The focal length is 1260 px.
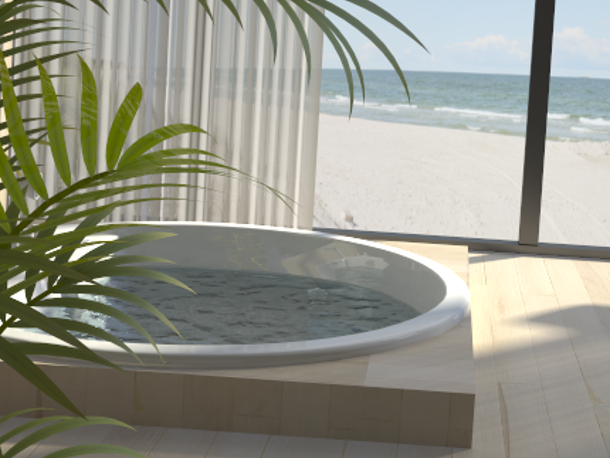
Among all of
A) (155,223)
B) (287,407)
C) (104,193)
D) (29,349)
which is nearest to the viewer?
(104,193)

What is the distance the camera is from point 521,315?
401 cm

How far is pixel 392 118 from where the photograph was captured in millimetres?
15116

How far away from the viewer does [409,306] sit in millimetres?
3983

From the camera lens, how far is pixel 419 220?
15.3 metres

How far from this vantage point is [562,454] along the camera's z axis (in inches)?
111

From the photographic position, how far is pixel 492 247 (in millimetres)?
4952

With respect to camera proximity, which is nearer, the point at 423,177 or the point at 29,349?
the point at 29,349

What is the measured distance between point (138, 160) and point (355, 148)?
1406 cm

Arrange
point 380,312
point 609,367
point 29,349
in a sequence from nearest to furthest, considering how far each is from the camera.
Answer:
1. point 29,349
2. point 609,367
3. point 380,312

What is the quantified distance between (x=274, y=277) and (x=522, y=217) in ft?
3.81

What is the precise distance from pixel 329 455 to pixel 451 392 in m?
0.30

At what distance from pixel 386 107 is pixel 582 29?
254 centimetres

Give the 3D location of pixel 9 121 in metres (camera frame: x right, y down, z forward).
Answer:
(-0.27, -0.10, 1.17)

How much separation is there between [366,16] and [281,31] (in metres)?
10.2

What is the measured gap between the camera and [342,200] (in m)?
15.3

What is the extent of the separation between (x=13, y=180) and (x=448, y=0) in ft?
45.9

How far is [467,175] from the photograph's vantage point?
599 inches

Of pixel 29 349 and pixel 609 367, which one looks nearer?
pixel 29 349

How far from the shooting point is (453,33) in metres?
14.9

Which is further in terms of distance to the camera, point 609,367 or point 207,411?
point 609,367

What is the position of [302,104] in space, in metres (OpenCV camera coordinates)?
(-0.01, -0.48, 4.86)

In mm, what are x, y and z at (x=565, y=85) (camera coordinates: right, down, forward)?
(3133, -1712, 14858)
